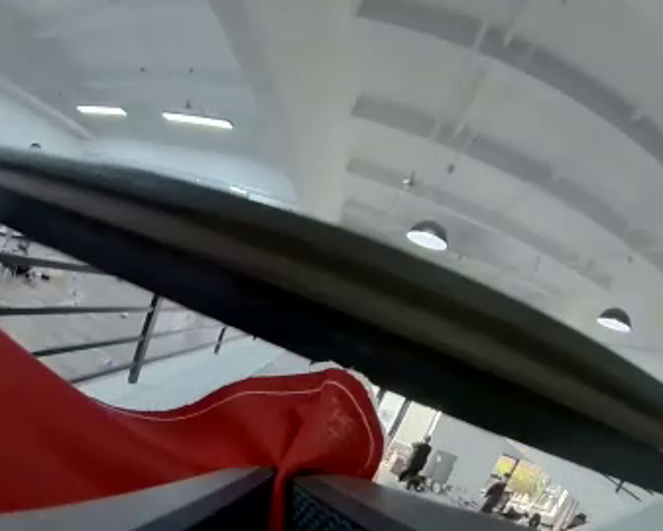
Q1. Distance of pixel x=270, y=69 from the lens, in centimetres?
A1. It's roughly 172.2 cm from the lens.

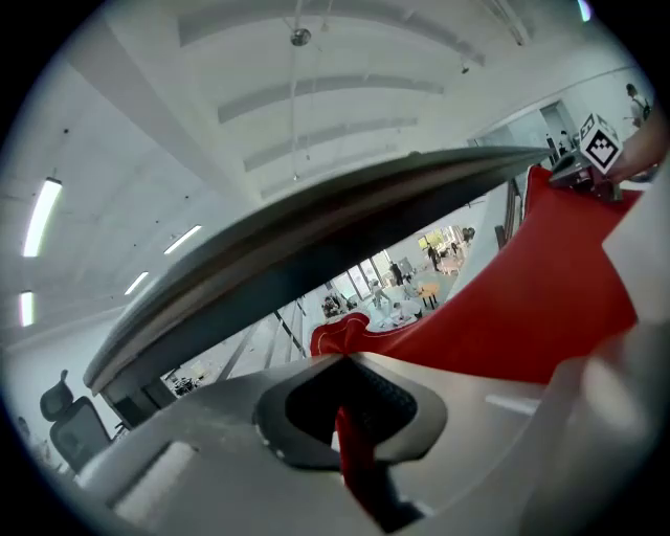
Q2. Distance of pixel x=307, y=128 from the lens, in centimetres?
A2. It's roughly 284.5 cm from the lens.

